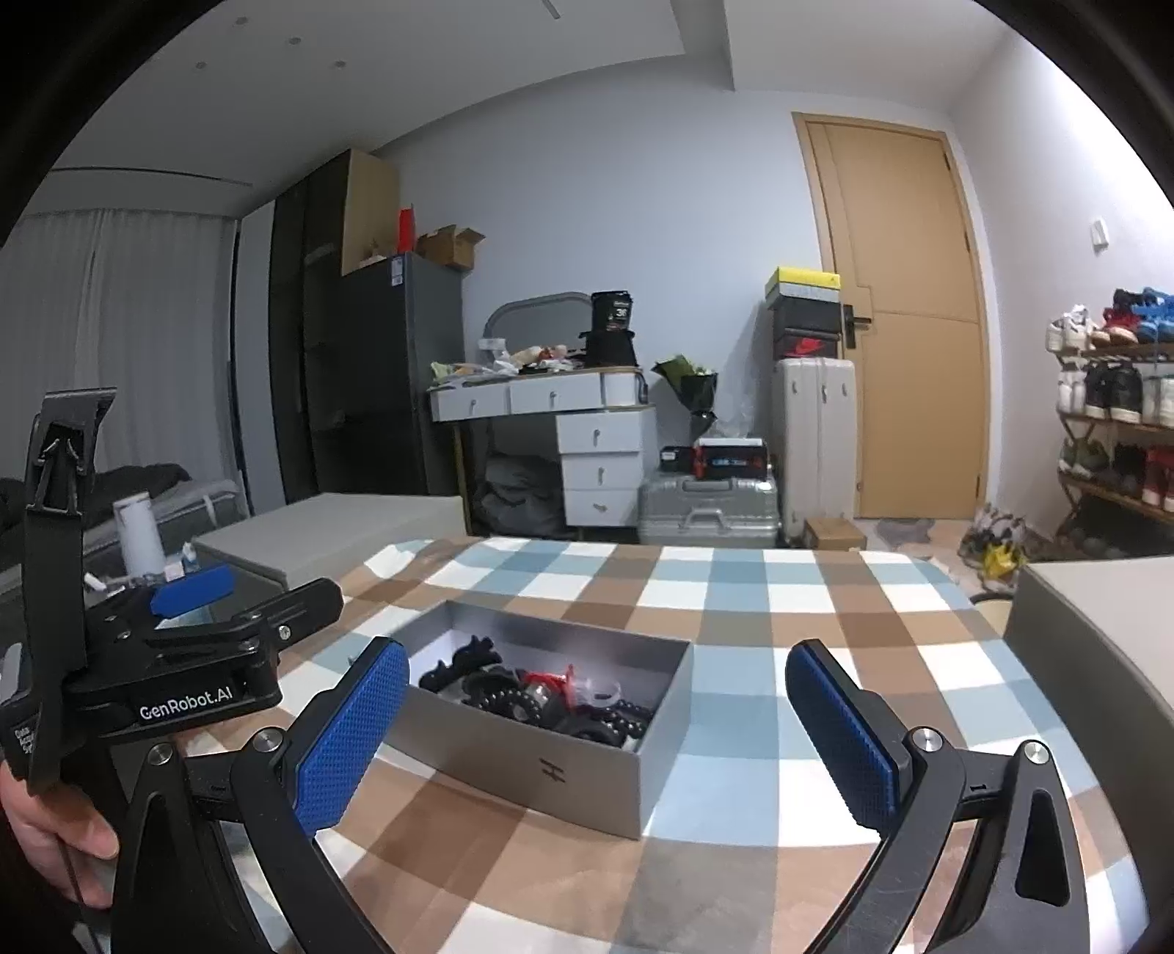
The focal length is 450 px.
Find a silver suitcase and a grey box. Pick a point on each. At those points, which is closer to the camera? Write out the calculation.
Silver suitcase: pixel (682, 511), depth ~ 148.5 cm
Grey box: pixel (585, 783), depth ~ 17.4 cm
Compare the depths: 17.4 < 148.5
Closer: grey box
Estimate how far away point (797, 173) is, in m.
1.597
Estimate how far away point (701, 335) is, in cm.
196.5
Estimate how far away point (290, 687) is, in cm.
28.8
